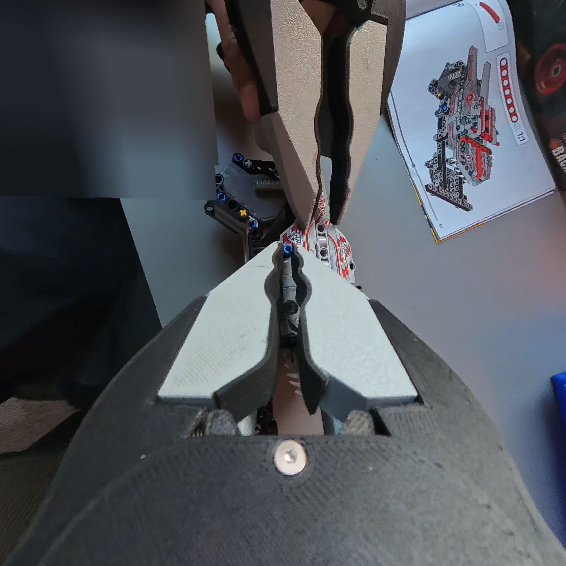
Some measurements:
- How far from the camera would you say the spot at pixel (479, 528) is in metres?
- The camera is 0.042 metres from the spot at pixel (479, 528).
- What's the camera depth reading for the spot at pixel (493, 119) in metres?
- Roughly 0.233 metres from the viewpoint.
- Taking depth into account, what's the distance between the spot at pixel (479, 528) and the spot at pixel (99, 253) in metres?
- Best guess: 0.297 metres.
